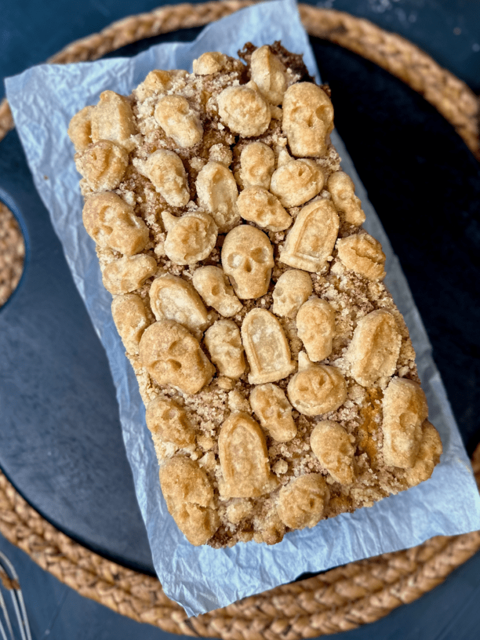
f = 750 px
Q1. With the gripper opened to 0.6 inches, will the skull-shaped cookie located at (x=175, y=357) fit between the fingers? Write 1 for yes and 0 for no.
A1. 0

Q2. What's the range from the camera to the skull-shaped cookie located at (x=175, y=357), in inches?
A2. 14 inches

